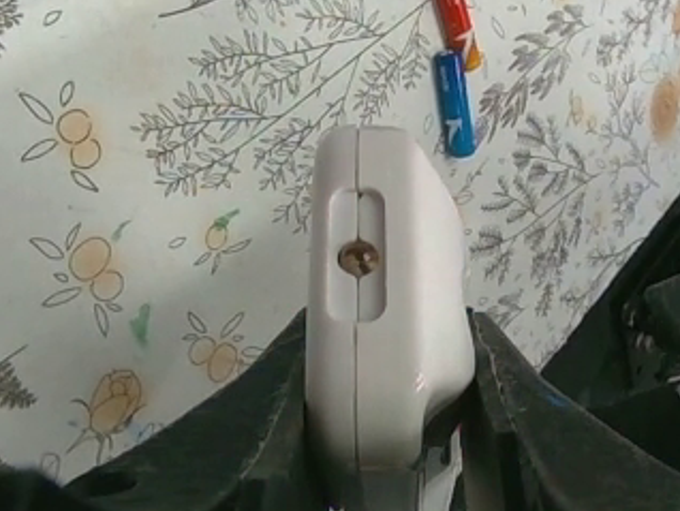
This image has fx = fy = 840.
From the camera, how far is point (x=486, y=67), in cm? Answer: 35.2 cm
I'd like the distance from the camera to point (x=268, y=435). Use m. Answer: 0.091 m
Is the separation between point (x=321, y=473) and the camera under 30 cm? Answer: yes
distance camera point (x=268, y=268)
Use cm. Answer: 28.5 cm
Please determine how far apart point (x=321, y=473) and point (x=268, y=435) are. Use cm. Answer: 2.8 cm
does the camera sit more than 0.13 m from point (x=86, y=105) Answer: yes
